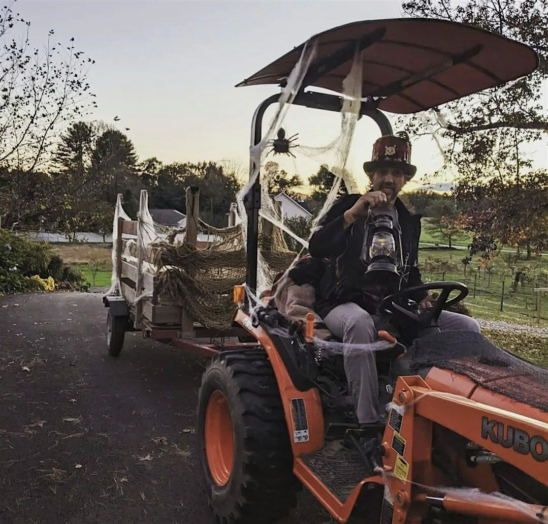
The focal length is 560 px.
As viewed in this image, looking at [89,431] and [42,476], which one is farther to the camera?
[89,431]

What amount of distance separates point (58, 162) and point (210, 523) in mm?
14937

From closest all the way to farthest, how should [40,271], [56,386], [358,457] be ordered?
[358,457] < [56,386] < [40,271]

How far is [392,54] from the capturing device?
2943 mm

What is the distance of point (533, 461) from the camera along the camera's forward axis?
5.22 ft

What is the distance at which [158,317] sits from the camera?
5.44 m

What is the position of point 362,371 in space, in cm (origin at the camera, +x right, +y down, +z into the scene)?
(41, 50, 253)

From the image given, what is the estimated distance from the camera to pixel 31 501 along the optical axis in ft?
11.1

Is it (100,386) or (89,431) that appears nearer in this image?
(89,431)

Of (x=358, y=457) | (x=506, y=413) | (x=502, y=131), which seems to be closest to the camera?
(x=506, y=413)

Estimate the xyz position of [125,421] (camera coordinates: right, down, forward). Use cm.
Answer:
(-129, 138, 482)

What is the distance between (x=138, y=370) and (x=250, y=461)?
3993 mm

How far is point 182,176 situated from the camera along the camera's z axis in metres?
31.3

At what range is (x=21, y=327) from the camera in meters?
9.08

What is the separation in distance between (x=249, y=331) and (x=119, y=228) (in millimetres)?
4363

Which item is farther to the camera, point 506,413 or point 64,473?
point 64,473

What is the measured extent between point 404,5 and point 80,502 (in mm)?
7700

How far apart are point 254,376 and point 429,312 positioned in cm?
100

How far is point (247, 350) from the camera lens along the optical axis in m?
3.44

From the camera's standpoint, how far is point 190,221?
18.1 ft

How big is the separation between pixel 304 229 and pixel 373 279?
1.46ft

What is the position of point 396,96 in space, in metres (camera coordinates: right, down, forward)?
(0.78, -1.05, 3.53)

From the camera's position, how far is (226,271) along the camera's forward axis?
560cm
